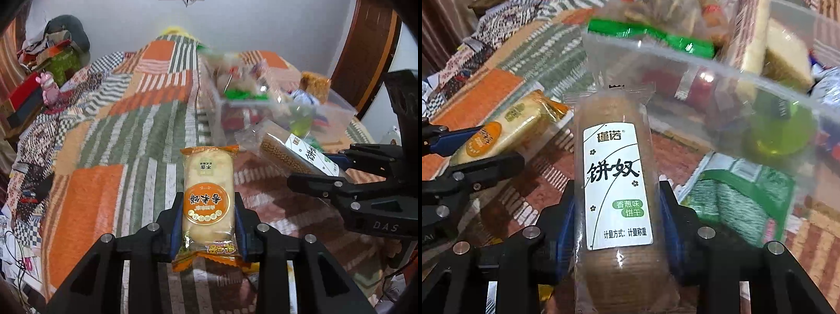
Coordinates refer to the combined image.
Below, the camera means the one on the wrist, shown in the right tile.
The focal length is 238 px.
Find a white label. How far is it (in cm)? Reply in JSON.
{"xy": [616, 182], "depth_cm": 9.1}
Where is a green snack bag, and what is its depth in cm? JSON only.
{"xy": [738, 198], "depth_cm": 11.0}
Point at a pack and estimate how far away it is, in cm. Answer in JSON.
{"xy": [505, 128], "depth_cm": 14.0}
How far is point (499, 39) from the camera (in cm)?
63.8
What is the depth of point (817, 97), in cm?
12.7
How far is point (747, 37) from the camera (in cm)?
13.2
